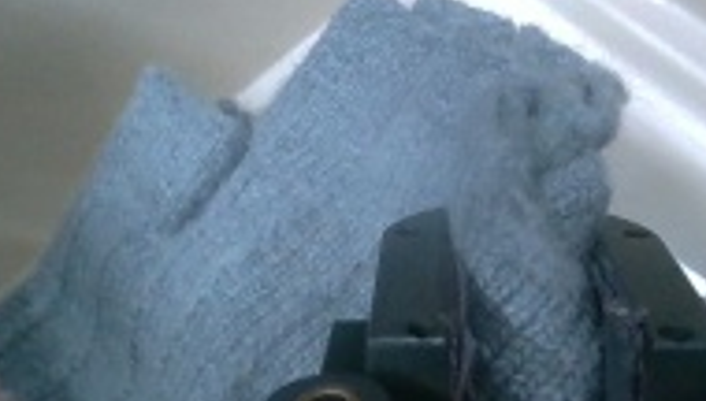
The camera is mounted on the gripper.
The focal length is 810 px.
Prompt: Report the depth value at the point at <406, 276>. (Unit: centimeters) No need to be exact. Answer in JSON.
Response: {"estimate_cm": 9}

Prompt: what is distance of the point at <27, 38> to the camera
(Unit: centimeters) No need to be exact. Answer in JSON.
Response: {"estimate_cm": 19}

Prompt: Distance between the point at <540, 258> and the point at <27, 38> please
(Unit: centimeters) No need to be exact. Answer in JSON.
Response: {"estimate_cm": 15}

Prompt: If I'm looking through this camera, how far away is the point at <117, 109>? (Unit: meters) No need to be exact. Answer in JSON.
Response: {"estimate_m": 0.22}

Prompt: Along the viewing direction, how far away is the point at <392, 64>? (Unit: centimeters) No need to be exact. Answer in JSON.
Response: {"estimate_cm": 12}

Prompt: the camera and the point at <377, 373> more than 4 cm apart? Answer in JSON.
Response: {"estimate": true}

